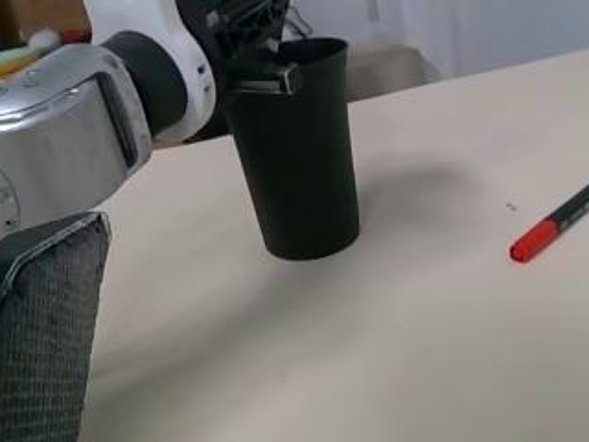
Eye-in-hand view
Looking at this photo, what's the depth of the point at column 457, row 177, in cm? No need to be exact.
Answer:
The depth is 47 cm.
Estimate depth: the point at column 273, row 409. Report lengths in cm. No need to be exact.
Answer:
That's 30 cm.
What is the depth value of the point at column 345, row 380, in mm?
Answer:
Looks like 309 mm.
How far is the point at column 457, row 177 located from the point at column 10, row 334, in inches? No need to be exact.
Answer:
Roughly 17 in in a straight line.
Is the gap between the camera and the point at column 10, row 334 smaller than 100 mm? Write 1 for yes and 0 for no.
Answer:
1
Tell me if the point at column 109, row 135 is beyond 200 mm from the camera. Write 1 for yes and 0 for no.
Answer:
1
